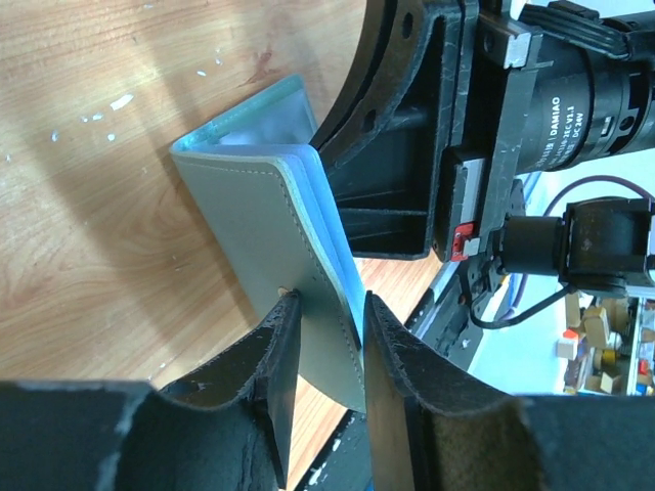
> How far into the scene is pixel <479, 48>, counting from the camera? A rough figure will do.
Approximately 14 centimetres.
> With pixel <398, 112> as zero, what's the depth of pixel <354, 20>? A rough figure will do.
About 11 centimetres.
> Measured from the camera, is pixel <432, 360> farther than pixel <413, 157>?
no
> depth of pixel <294, 109>
A rough figure will do.
I'd estimate 22 centimetres.
> How far off is pixel <169, 155> from whoever took this picture? A rough figure will do.
Around 17 centimetres.
